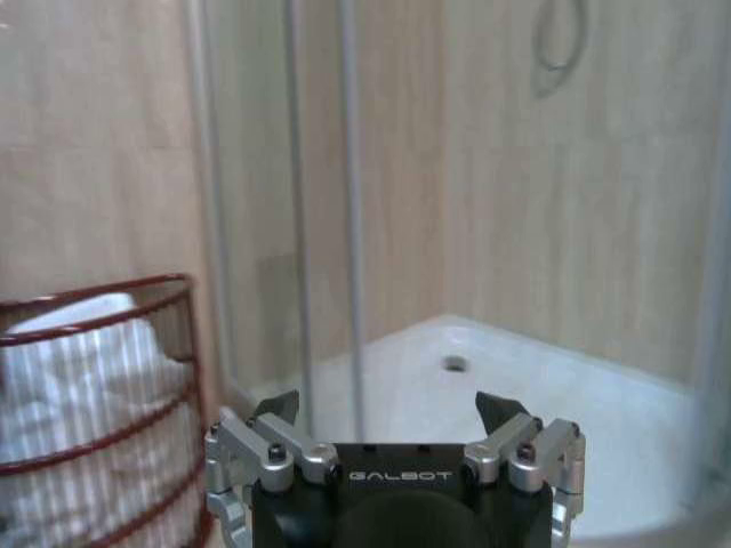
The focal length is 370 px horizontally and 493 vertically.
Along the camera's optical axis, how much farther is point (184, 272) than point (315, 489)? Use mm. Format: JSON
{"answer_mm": 666}
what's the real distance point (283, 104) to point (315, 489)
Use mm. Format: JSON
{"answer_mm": 466}
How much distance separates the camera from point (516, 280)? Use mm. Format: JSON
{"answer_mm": 1101}
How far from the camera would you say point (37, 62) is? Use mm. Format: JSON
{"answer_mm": 624}
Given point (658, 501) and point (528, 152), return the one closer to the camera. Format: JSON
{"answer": "point (658, 501)"}
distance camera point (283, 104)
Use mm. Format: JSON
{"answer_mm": 515}
